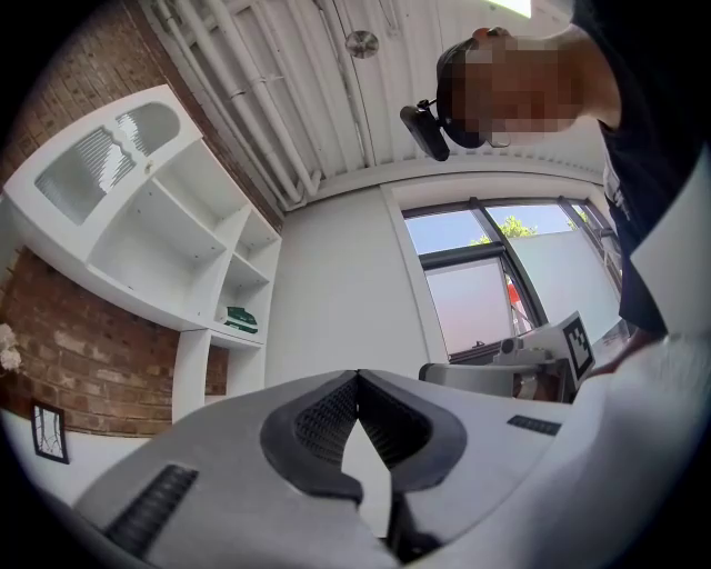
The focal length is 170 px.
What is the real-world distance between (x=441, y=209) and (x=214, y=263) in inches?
83.91

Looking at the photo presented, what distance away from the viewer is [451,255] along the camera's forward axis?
1384mm

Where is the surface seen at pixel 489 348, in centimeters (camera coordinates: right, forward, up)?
(92.7, 96.0, -46.0)

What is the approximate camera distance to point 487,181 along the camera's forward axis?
1.506 m

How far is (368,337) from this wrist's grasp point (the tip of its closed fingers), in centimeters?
89.4

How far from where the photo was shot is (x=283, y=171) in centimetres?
121.4

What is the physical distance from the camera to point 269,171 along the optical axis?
48.48 inches

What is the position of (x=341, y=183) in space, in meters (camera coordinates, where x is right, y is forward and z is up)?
(-0.168, 1.611, 1.047)

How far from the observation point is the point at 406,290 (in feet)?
3.449

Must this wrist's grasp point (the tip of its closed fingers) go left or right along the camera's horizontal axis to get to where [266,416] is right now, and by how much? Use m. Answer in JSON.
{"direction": "left", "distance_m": 0.043}

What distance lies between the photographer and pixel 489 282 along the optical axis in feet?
4.505

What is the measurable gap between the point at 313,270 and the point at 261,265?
1.400 feet

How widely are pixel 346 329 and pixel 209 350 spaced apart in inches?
30.80

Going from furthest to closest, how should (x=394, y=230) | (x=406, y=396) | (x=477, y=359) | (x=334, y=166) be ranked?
1. (x=334, y=166)
2. (x=394, y=230)
3. (x=477, y=359)
4. (x=406, y=396)

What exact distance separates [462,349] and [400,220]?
1203 mm

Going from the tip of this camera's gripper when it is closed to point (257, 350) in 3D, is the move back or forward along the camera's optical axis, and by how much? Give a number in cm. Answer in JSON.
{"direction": "forward", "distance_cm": 57.2}

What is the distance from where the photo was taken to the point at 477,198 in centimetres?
169.5

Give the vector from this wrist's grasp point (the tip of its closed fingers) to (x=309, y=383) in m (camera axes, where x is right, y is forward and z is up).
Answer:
(-0.034, -0.029, -0.001)

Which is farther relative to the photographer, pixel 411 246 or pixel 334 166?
pixel 334 166

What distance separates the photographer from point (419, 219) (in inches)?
71.29

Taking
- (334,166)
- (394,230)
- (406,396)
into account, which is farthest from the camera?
(334,166)

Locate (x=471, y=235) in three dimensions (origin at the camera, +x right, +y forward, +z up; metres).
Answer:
(1.238, 1.584, 0.525)

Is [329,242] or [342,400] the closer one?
[342,400]

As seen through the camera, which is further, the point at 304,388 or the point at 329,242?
the point at 329,242

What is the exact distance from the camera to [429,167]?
59.02 inches

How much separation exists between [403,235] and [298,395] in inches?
52.08

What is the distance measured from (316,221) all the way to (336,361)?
1.310 metres
